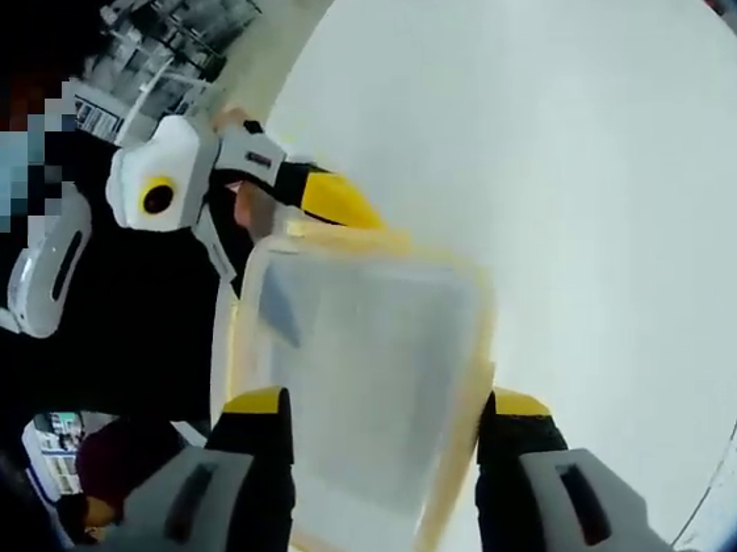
Is the point at (x=428, y=465) at less than 4.5 inches from the camera? Answer yes or no.
no

How far does the camera sit from the point at (x=549, y=171)? Use inches.
6.4 inches

Compare the depth of the point at (x=329, y=274) and the point at (x=530, y=183); which is closer to the camera?
the point at (x=530, y=183)

Find the depth of the point at (x=410, y=50). Use inches.
9.2 inches

Q: distance between the point at (x=363, y=296) and the point at (x=530, y=183)? Use inches.
5.9 inches

How far are the point at (x=329, y=274) and the point at (x=410, y=50) from each other? Use inches.
10.4 inches

nearer the camera? the point at (x=363, y=296) or the point at (x=322, y=212)
the point at (x=322, y=212)

